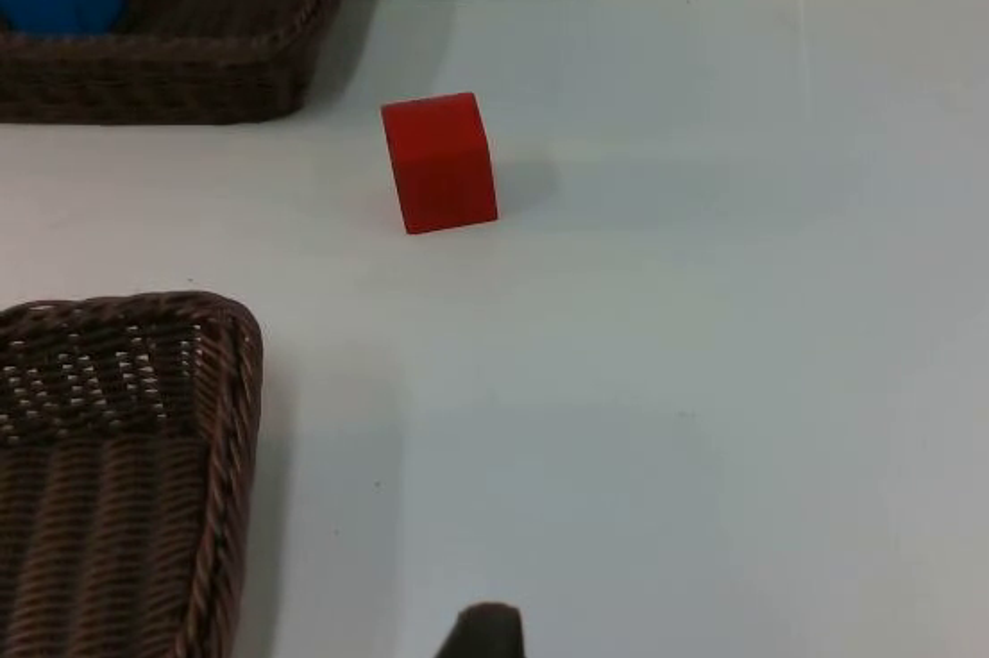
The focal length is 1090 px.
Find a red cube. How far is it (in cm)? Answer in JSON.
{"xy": [435, 134], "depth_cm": 53.7}
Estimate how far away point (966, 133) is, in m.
0.601
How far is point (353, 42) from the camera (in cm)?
68.5
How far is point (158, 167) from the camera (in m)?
0.612
